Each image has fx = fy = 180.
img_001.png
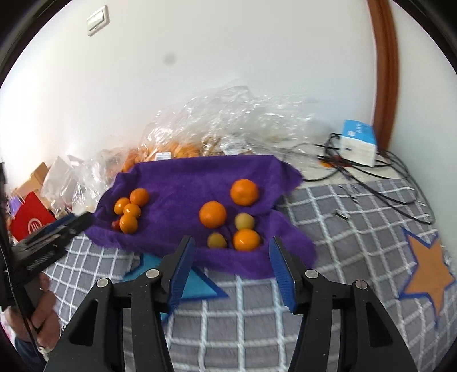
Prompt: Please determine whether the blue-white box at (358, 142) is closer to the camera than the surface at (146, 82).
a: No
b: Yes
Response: b

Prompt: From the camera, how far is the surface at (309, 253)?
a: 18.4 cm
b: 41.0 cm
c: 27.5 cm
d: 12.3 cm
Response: a

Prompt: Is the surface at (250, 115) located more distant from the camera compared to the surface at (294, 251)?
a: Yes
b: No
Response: a

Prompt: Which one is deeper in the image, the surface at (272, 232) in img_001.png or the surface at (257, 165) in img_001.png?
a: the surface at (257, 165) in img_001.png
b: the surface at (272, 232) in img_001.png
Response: a

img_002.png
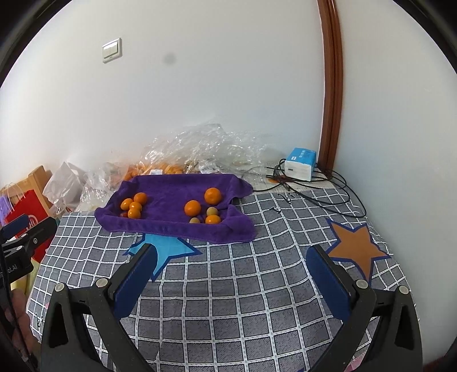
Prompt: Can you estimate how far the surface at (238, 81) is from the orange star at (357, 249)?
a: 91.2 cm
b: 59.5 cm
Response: b

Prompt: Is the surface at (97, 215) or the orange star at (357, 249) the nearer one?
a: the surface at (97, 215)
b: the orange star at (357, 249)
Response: b

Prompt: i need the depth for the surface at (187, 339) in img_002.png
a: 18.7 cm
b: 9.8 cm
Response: a

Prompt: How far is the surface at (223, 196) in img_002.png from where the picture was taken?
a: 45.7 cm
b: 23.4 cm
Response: a

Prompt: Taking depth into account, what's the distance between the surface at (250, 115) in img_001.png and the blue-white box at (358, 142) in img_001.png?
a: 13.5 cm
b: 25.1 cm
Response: b

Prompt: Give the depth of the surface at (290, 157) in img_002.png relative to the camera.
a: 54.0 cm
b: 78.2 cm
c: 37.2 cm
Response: a

